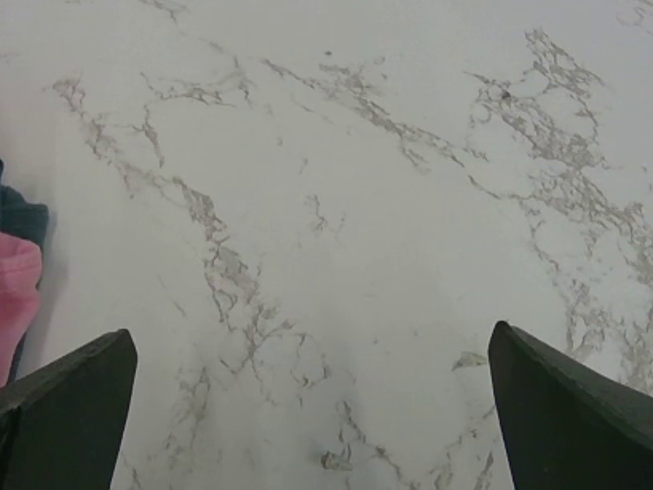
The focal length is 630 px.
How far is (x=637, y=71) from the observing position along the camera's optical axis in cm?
31.9

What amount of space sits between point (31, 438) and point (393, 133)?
22.4 cm

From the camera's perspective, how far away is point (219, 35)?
0.318 meters

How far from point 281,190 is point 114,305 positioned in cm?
8.4

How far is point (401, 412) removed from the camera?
0.219 meters

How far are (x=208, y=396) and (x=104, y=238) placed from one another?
8.1cm

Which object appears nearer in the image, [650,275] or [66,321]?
[66,321]

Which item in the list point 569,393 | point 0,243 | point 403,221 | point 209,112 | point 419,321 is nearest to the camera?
point 569,393

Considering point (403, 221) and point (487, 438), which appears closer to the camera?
point (487, 438)

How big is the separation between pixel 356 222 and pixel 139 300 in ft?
0.303

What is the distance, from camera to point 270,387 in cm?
22.2

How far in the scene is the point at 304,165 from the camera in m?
0.277

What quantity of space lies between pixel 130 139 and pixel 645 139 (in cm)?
23.7

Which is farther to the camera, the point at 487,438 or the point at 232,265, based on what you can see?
the point at 232,265

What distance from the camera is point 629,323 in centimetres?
24.2

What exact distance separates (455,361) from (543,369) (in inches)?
4.60

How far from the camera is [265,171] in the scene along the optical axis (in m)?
0.274

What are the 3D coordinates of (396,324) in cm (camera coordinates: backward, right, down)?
(-23.7, 2.6, 3.0)

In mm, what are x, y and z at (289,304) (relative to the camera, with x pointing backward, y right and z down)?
(-240, -14, 23)

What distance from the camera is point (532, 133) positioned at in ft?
0.960

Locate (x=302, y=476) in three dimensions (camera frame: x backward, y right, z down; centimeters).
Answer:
(-20.6, -0.8, 7.7)

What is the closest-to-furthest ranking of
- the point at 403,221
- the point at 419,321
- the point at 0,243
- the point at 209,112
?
the point at 0,243 < the point at 419,321 < the point at 403,221 < the point at 209,112

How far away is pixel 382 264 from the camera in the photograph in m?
0.251
